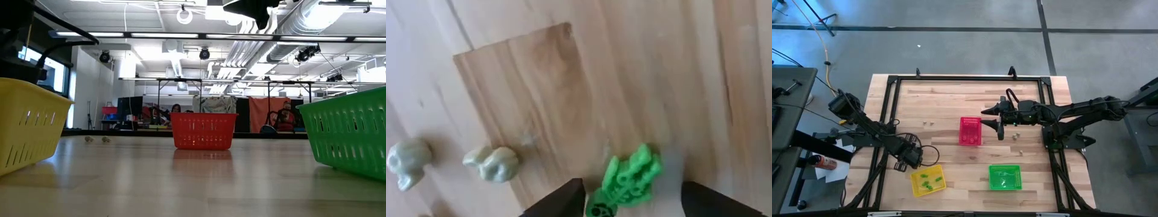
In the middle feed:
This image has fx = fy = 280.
Along the viewing direction, how far away is the green trinket at (624, 181), in m? Round it. Tell me briefly. -> The green trinket at (624, 181) sits about 0.10 m away.
